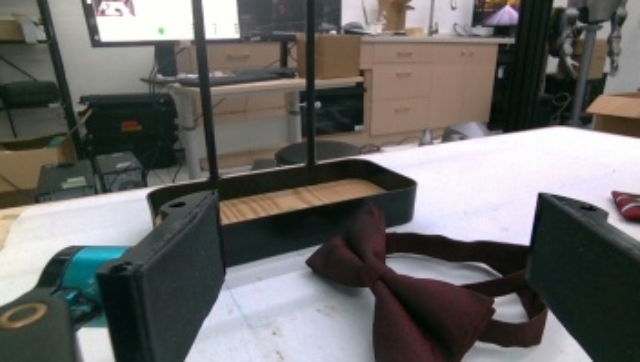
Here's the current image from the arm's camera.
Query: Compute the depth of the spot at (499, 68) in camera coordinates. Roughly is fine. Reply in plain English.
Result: About 3.5 m from the camera.
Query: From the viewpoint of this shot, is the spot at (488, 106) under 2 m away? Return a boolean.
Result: False
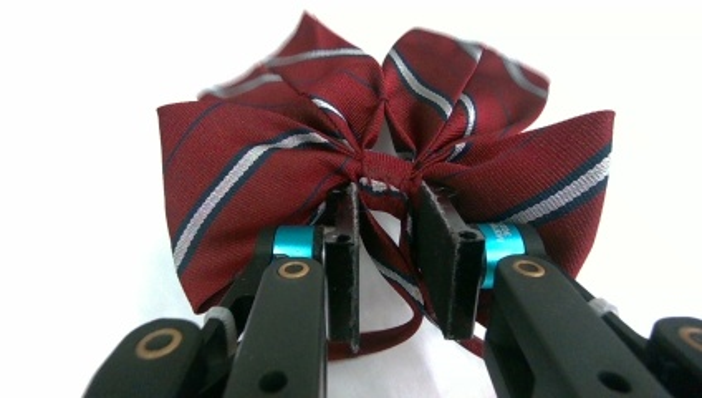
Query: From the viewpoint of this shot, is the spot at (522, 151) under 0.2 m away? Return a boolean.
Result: True
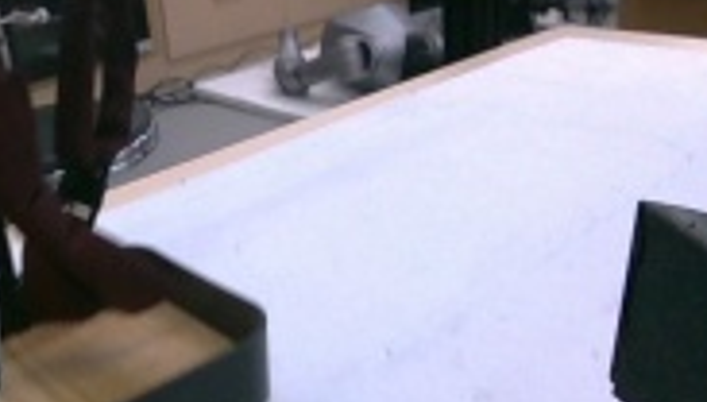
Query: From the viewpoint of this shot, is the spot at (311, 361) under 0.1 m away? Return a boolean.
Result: False
